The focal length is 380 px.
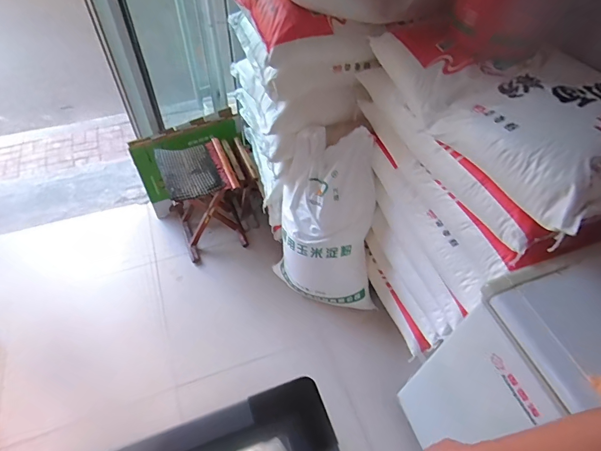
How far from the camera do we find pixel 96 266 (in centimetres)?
179.0

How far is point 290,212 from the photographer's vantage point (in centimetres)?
150.8

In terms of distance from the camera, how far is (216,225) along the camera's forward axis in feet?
6.250

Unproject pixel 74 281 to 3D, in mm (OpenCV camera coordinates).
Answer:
(-1032, 258, 1733)

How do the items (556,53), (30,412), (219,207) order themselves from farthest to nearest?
1. (219,207)
2. (30,412)
3. (556,53)

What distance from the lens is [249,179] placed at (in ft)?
5.603

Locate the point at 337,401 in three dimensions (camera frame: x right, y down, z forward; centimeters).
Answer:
(14.2, 67.4, 145.8)

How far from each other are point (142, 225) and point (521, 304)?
1.757 metres

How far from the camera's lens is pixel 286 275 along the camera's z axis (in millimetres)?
1725

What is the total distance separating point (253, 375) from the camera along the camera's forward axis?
5.072ft

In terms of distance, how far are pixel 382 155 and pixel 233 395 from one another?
1.087 metres

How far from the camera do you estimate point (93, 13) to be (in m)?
1.505

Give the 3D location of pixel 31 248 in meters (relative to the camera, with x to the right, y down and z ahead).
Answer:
(-1.342, 0.117, 1.896)

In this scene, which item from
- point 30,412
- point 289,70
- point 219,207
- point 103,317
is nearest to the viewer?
point 289,70

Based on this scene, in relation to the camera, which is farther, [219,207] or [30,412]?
[219,207]

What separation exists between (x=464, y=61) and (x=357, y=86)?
393mm

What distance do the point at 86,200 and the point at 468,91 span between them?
2.133 m

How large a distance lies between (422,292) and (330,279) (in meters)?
0.403

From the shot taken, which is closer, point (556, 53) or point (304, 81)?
point (556, 53)

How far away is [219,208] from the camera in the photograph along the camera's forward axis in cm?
207.3

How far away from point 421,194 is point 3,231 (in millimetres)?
2218

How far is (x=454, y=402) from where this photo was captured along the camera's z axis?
3.570ft
